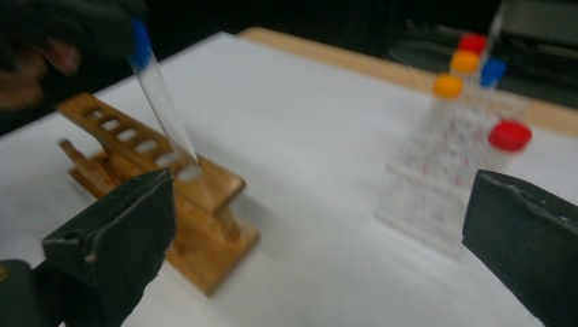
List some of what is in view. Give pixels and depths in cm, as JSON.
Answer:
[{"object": "wooden rack", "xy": [210, 183], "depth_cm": 22.1}]

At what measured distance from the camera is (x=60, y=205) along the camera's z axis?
33.0 cm

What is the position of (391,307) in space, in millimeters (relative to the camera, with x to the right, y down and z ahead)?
(82, 113, 231)

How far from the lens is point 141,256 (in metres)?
0.069

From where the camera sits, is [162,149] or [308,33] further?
[308,33]

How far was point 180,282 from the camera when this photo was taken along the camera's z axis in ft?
0.844

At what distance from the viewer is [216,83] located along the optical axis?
492mm

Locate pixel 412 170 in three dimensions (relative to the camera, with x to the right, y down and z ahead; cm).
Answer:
(9.9, 0.5, 23.4)

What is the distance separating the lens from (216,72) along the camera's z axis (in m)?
0.517

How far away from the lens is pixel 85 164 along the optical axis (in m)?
0.277

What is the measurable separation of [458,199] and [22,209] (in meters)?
0.439

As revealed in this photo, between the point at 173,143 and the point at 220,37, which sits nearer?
the point at 173,143

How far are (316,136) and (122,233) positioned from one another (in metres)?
0.330

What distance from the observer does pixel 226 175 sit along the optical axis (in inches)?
8.89

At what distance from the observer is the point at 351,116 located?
405 millimetres

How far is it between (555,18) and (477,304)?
5.249 ft

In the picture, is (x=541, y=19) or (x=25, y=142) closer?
(x=25, y=142)

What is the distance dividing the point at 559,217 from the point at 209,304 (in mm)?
242
